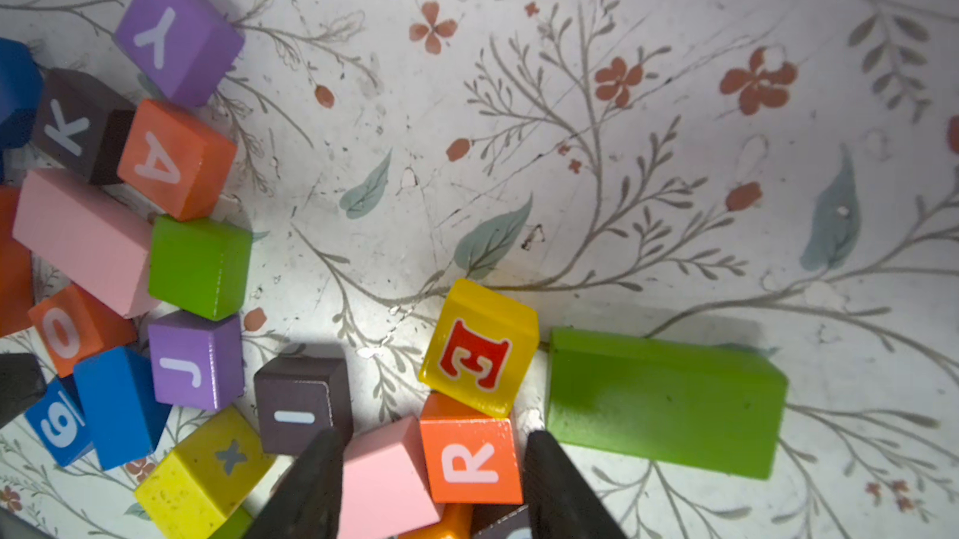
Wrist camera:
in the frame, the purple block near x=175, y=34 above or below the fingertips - above
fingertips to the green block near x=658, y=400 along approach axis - 1.9 centimetres
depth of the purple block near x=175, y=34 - 13.1 centimetres
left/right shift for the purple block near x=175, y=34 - left by 8.6 centimetres
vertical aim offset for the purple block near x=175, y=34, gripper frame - up by 8.3 centimetres
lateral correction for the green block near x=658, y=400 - right
